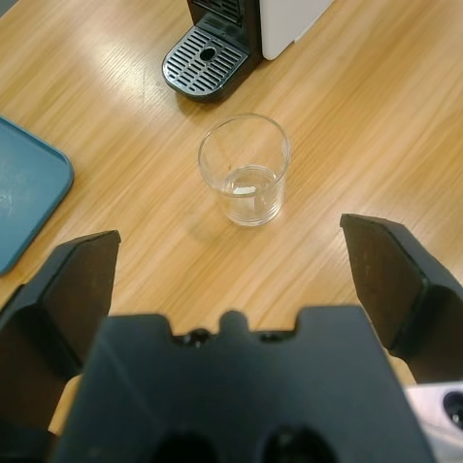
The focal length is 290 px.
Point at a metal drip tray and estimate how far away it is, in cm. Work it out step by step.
Position in the image: (202, 62)
Endpoints: (180, 92), (219, 40)
Span in the image = √((219 - 180)² + (92 - 40)²) = 65 px
Real span ≈ 7.6 cm
Distance from the camera = focal length · real span / span in the image = 290 · 7.6 / 65 = 33.9 cm
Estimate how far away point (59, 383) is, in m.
0.084
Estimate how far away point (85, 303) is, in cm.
9.4
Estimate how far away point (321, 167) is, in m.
0.299
